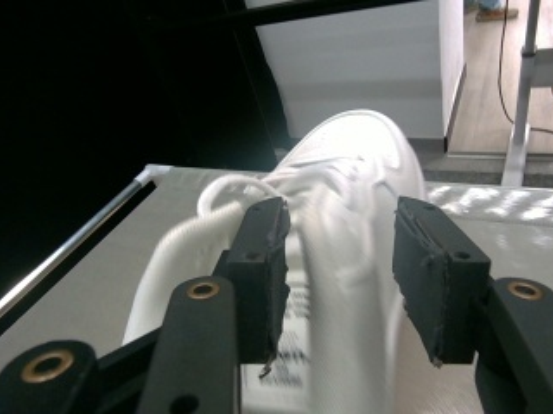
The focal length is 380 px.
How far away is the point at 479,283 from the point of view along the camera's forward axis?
7.1cm

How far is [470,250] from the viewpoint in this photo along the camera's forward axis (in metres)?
0.073

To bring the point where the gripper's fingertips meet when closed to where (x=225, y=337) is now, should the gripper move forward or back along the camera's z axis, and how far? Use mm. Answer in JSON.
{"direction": "back", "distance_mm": 52}

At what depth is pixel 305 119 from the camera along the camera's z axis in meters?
1.813

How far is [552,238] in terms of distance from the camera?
0.189m

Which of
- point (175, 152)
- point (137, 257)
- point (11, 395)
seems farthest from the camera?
point (175, 152)

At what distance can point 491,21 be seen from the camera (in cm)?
249.9

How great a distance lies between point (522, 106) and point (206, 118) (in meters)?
1.165

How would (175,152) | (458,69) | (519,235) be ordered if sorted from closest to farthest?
(519,235)
(175,152)
(458,69)

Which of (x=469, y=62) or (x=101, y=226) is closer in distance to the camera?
(x=101, y=226)

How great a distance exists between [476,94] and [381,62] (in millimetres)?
744

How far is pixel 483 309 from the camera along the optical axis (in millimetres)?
69

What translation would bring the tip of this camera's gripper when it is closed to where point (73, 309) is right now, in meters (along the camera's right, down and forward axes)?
(-0.157, 0.064, 0.158)

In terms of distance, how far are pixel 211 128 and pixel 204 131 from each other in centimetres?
2.8

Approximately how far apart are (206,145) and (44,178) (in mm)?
516

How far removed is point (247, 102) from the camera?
1.309m

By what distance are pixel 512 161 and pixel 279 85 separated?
1046mm

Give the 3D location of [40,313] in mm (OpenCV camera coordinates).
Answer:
(-163, 74, 275)

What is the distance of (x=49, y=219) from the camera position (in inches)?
40.22

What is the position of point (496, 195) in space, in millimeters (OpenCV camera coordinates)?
(133, -7, 215)

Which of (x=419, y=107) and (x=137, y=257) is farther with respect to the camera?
(x=419, y=107)

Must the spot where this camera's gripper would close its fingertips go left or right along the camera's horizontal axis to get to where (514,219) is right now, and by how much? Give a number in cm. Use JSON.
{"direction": "right", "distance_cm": 11.7}

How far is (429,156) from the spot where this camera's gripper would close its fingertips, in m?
1.657

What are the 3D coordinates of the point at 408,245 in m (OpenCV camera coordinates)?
(0.033, 0.010, 0.091)

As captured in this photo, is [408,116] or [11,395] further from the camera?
[408,116]

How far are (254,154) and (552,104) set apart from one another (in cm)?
138.4

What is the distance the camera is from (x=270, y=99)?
68.42 inches
